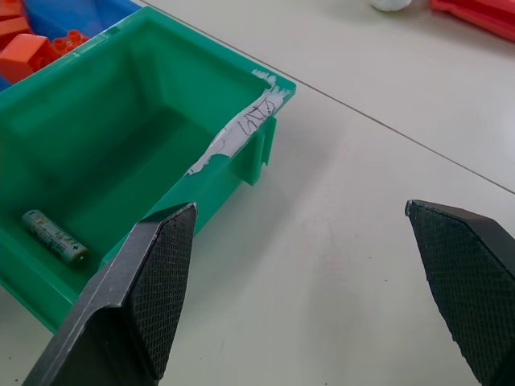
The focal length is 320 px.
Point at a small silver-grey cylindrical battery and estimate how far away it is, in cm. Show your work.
Pixel: (40, 225)
Edge pixels: (46, 245), (59, 228)
Apparent size = √((59 - 46)² + (245 - 228)²) = 21 px
Actual size ≈ 1.3 cm
Distance = focal length · actual size / apparent size = 320 · 1.3 / 21 = 19.8 cm
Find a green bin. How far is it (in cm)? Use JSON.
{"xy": [150, 120], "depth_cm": 25.9}
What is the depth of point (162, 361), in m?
0.068
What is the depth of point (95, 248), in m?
0.201
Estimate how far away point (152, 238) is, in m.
0.069
